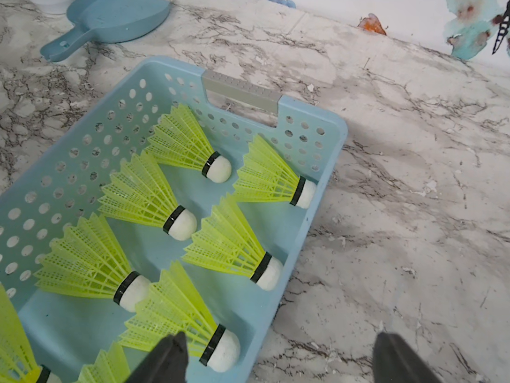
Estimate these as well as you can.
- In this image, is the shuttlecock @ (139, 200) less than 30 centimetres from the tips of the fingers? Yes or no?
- Yes
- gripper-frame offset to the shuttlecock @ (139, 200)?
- Left by 11.8 centimetres / down by 5.3 centimetres / forward by 17.4 centimetres
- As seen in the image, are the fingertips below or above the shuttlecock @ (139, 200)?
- Below
